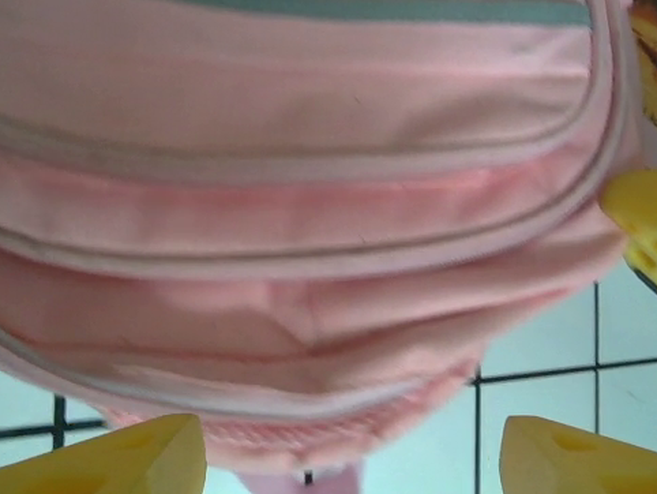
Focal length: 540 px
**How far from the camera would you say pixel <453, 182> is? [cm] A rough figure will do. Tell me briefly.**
Maybe 18 cm.

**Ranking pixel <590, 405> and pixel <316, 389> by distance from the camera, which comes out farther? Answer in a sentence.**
Pixel <590, 405>, it's more distant.

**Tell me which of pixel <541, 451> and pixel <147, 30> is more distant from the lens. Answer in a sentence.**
That's pixel <147, 30>.

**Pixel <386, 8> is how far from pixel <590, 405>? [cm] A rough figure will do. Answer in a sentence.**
My estimate is 27 cm.

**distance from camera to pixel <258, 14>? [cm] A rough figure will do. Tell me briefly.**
17 cm or so.

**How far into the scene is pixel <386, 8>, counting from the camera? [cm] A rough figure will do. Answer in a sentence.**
It's roughly 18 cm from the lens.

